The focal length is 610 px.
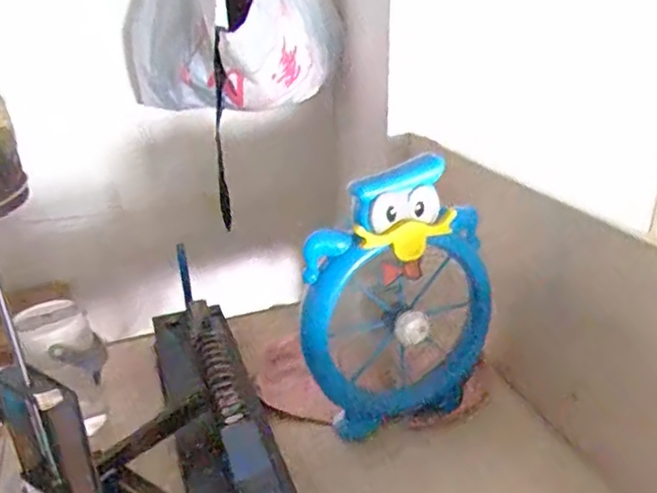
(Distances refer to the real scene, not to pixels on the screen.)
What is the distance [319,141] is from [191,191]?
0.971ft

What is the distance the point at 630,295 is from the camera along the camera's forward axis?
675 mm

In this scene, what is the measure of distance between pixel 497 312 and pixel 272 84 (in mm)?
518

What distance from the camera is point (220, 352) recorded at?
64.8cm

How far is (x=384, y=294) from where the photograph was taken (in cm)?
75.9

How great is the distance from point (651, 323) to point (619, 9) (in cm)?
85.0

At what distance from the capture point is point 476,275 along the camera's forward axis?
2.366 ft

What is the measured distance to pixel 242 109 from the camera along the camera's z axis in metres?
1.069

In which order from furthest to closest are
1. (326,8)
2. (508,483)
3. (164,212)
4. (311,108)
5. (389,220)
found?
1. (164,212)
2. (311,108)
3. (326,8)
4. (508,483)
5. (389,220)

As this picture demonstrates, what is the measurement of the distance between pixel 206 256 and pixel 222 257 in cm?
4.3

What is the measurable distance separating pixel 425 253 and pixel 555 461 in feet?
0.952

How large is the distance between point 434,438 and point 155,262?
34.66 inches

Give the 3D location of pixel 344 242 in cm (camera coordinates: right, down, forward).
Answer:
(1.7, -0.4, 66.1)

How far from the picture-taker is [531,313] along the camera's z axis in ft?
2.404

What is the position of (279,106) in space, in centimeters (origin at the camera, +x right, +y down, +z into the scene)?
(-8.8, -25.0, 109.5)

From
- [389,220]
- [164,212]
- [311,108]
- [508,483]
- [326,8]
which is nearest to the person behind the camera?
[389,220]

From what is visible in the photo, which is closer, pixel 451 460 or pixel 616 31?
pixel 451 460

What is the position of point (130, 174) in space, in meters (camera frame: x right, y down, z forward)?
(-0.415, -0.152, 1.287)

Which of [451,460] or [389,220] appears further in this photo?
[451,460]

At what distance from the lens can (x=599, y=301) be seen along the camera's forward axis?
693 mm

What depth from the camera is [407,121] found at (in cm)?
103.1

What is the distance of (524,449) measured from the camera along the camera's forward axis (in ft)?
2.382

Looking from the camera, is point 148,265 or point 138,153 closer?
point 138,153
